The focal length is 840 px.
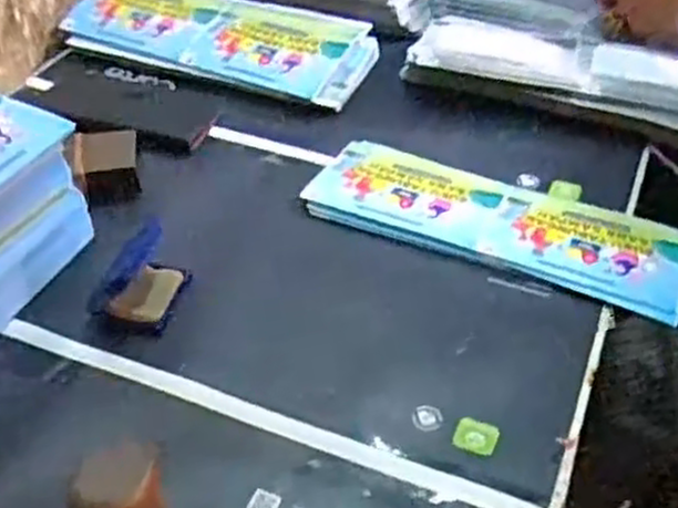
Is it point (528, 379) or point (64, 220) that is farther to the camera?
point (64, 220)

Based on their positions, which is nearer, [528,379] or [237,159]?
[528,379]

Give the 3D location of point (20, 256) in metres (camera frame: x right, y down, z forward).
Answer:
(-0.238, 0.002, 0.627)

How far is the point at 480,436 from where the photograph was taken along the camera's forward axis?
1.783 ft

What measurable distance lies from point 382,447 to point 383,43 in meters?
0.557

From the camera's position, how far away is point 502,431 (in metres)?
0.552

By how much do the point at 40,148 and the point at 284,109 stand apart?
1.043 ft

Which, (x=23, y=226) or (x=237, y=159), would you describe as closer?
(x=23, y=226)

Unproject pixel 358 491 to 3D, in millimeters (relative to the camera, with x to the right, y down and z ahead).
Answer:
(12, 144, 512)

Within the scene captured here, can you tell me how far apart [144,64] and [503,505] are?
625mm

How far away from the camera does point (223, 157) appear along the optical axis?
799mm

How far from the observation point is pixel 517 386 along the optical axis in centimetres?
57.8

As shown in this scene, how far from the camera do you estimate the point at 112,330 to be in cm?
61.0

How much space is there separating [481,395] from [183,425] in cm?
20.0

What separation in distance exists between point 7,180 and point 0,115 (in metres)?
0.070

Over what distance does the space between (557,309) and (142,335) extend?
307mm

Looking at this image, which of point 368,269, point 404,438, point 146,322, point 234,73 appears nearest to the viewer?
point 404,438

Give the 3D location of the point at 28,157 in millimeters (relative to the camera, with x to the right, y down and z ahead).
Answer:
(-230, -71, 620)

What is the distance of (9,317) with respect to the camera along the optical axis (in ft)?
2.059

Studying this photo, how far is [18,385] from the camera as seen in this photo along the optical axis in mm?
573

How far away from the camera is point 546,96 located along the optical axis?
2.658ft

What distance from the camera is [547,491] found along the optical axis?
51.5 cm

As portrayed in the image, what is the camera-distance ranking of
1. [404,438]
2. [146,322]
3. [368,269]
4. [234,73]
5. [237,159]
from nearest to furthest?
1. [404,438]
2. [146,322]
3. [368,269]
4. [237,159]
5. [234,73]
